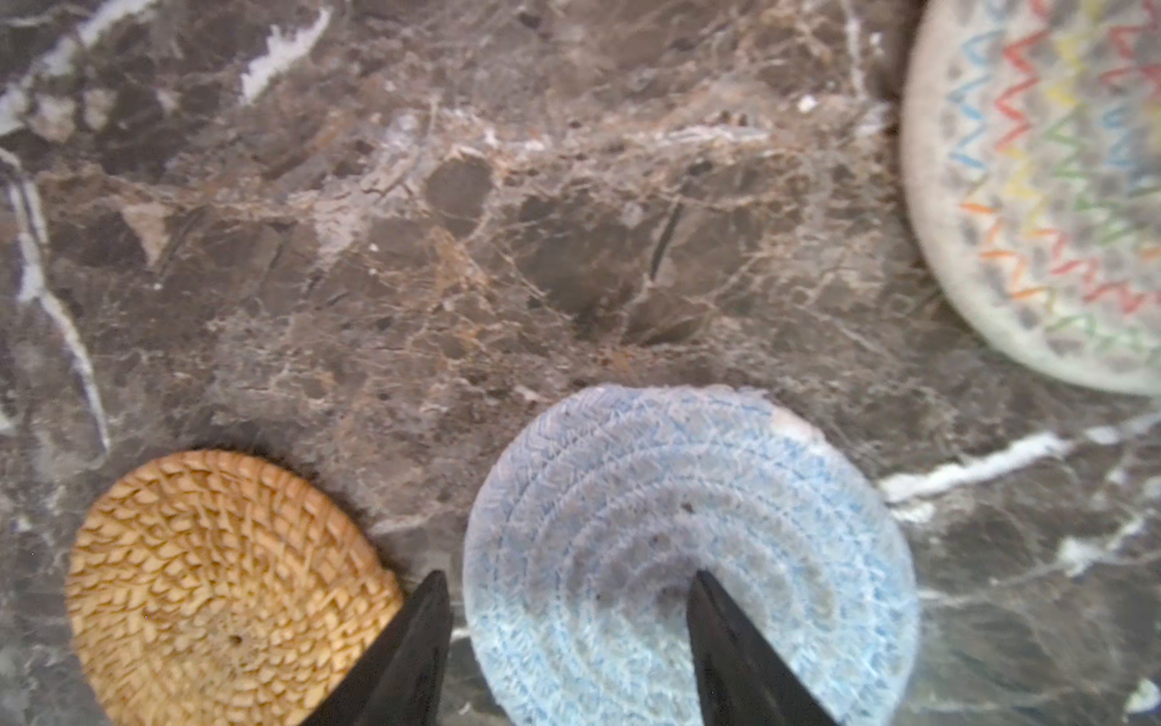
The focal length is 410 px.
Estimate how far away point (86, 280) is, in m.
0.110
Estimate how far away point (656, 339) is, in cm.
9.5
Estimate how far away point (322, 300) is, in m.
0.103
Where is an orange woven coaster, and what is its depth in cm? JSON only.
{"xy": [231, 593], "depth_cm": 11.4}
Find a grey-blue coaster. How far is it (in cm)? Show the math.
Location: (647, 485)
Opposite edges: (465, 555), (909, 555)
Size in the image = 909 - 465 = 444 px
Actual size ≈ 10.3 cm
Distance = focal length × actual size / size in the image = 410 × 10.3 / 444 = 9.5 cm
